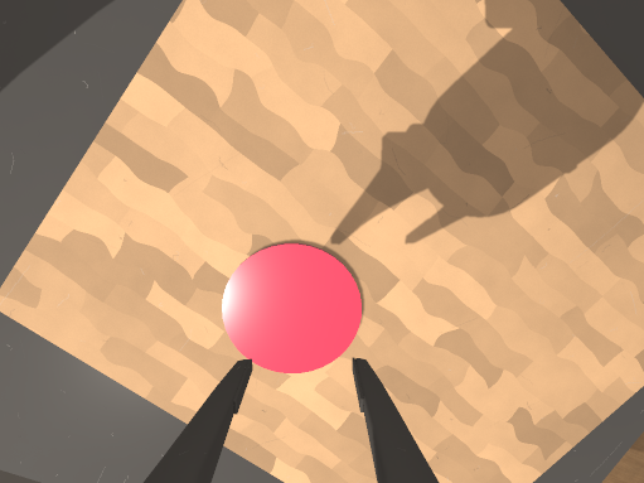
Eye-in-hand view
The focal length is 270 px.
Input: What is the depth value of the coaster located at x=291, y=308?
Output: That's 17.5 centimetres.
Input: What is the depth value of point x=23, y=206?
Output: That's 16.2 centimetres.
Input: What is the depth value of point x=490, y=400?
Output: That's 20.0 centimetres.
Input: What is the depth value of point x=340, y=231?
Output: That's 17.0 centimetres.
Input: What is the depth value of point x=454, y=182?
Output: That's 16.6 centimetres.
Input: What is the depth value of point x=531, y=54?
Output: That's 15.3 centimetres.
